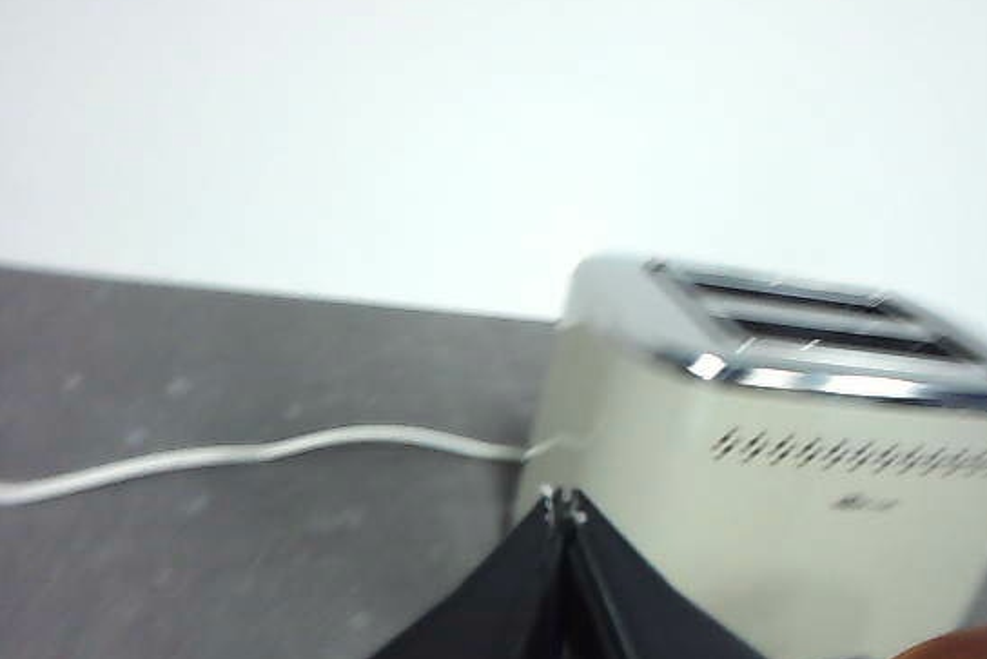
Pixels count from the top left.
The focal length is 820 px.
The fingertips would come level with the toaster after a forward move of 200 millimetres.
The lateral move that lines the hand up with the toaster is 107 millimetres right.
